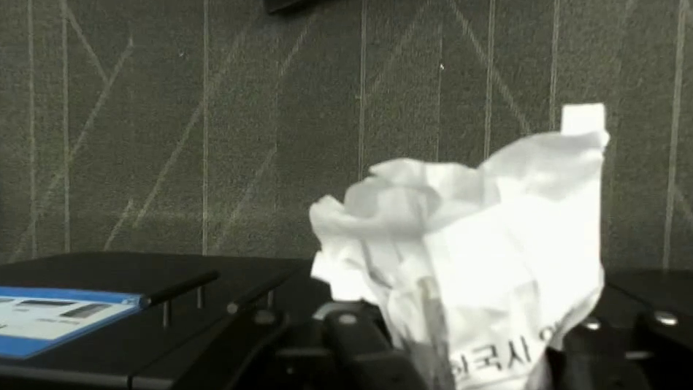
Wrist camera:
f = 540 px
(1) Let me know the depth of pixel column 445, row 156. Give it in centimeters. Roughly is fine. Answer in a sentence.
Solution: From the viewpoint of this photo, pixel column 445, row 156 is 99 cm away.
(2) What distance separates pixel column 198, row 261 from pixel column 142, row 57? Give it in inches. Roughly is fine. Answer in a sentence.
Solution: The segment joining pixel column 198, row 261 and pixel column 142, row 57 has a length of 18 in.
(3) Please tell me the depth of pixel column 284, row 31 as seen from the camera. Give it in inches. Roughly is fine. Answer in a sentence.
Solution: From the lens, pixel column 284, row 31 is about 40 in away.
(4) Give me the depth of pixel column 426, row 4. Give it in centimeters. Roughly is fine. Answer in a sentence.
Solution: Measured from the camera, pixel column 426, row 4 is 99 cm away.
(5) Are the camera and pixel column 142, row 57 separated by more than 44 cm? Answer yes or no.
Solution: Yes
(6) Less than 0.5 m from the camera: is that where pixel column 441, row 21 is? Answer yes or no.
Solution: No
